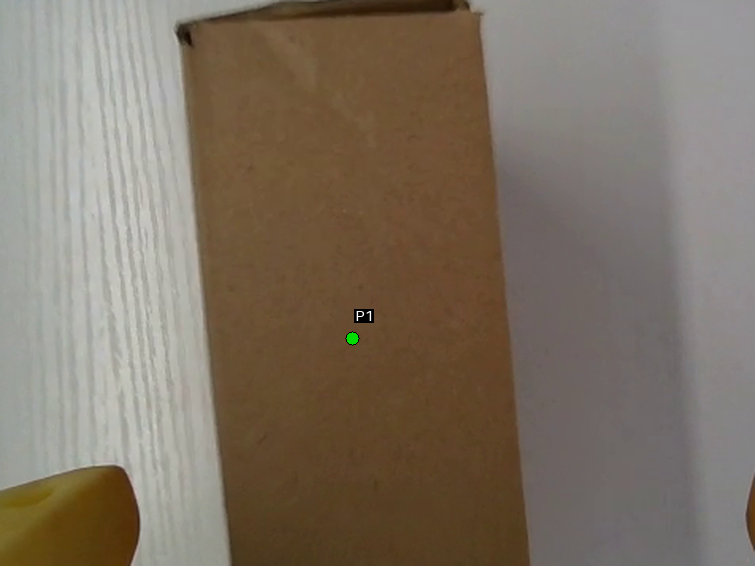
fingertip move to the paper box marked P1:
12 mm left, 27 mm up and 2 mm forward.
